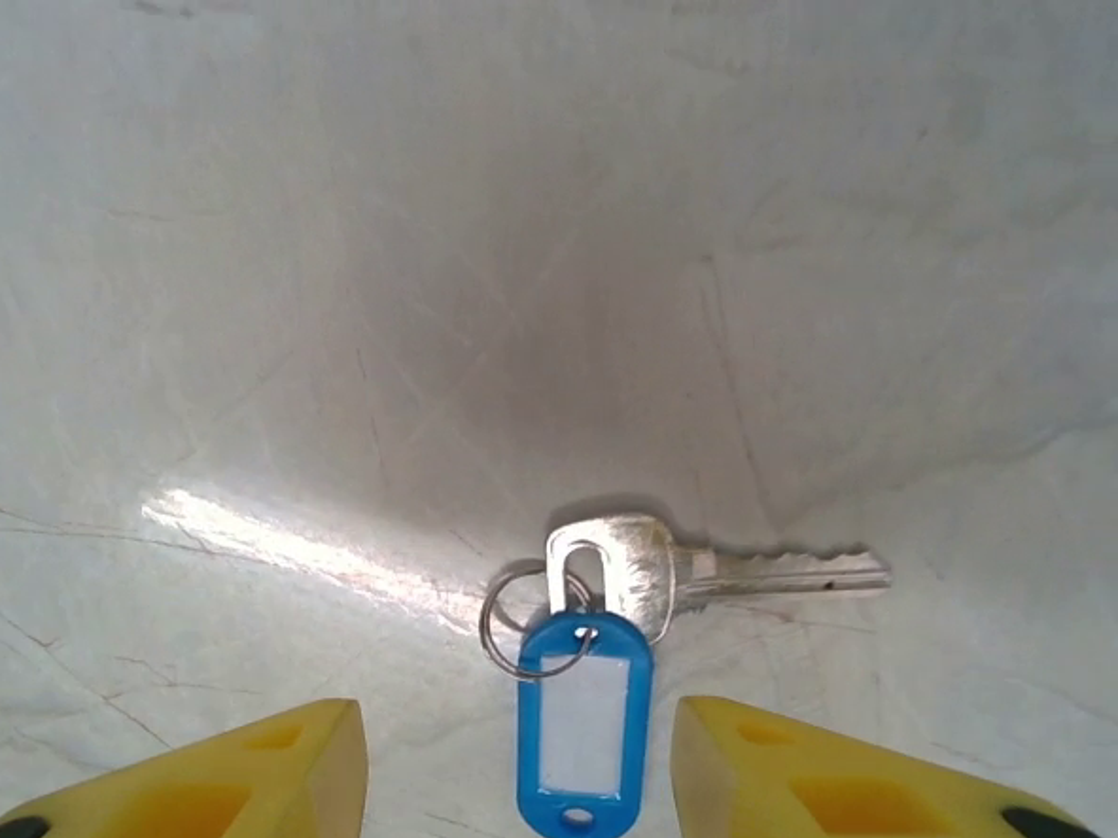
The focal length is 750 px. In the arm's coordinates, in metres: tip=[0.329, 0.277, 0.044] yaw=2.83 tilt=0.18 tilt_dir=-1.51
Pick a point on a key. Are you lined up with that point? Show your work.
Key: pixel (657, 577)
Going straight down, the gripper lands at: (527, 614)
Gap right in the picture ≈ 0.021 m
Gap up in the picture ≈ 0.008 m
Picture right, in the arm's axes = (cos(yaw), sin(yaw)) = (cos(2.83), sin(2.83)) = (-0.952, 0.307)
Picture up, in the arm's axes = (-sin(yaw), cos(yaw)) = (-0.307, -0.952)
Move = gap right × picture right + gap up × picture up = 0.021 × (-0.952, 0.307) + 0.008 × (-0.307, -0.952) = (-0.022, -0.001) m
New position = tip + move = (0.329, 0.277) + (-0.022, -0.001) = (0.307, 0.276) m
Length of the move = √((-0.022)² + (-0.001)²) = 0.022 m
Lined up (within 0.02 m)? 0.022 ≥ 0.02, so no
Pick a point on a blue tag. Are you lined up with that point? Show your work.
Blue tag: pixel (581, 717)
Going straight down, the gripper lands at: (527, 614)
Gap right in the picture ≈ 0.009 m
Gap up in the picture ≈ -0.020 m
Picture right, in the arm's axes = (cos(yaw), sin(yaw)) = (cos(2.83), sin(2.83)) = (-0.952, 0.307)
Picture up, in the arm's axes = (-sin(yaw), cos(yaw)) = (-0.307, -0.952)
Move = gap right × picture right + gap up × picture up = 0.009 × (-0.952, 0.307) + (-0.020) × (-0.307, -0.952) = (-0.002, 0.022) m
New position = tip + move = (0.329, 0.277) + (-0.002, 0.022) = (0.327, 0.299) m
Length of the move = √((-0.002)² + 0.022²) = 0.022 m
Lined up (within 0.02 m)? 0.022 ≥ 0.02, so no
